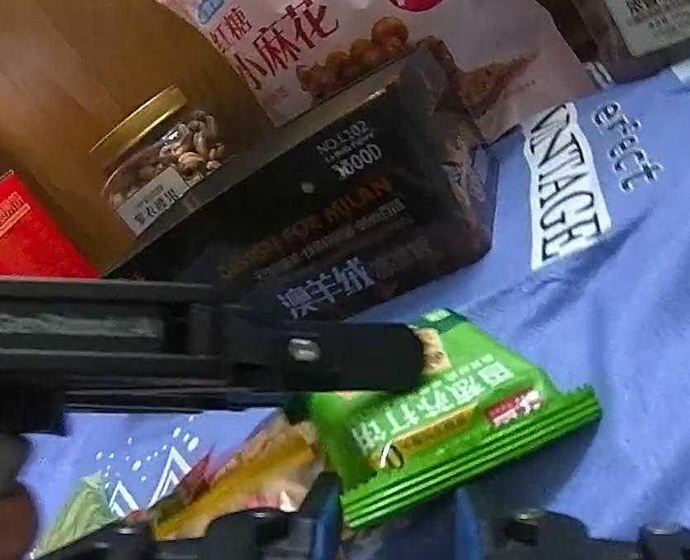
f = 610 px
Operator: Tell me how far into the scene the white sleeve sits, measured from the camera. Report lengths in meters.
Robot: Not in view.
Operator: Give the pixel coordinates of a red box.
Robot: (12, 231)
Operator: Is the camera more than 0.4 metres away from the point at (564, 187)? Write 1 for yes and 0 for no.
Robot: 0
